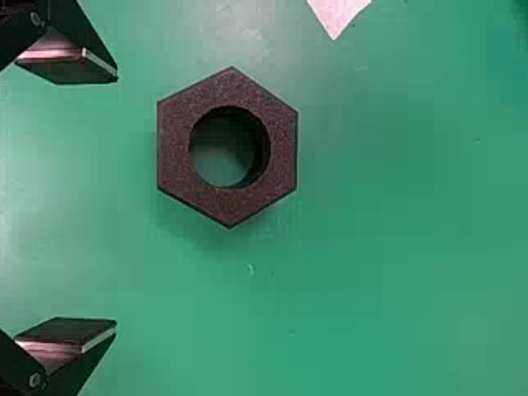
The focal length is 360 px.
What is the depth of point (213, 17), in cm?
26.1
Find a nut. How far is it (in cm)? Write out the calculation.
Position in the image: (226, 94)
Endpoints: (228, 68), (228, 226)
Span in the image = 226 - 68 = 158 px
Physical span ≈ 9.6 cm
Distance from the camera = focal length · physical span / span in the image = 360 · 9.6 / 158 = 21.9 cm
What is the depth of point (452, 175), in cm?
32.8
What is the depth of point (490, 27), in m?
0.327
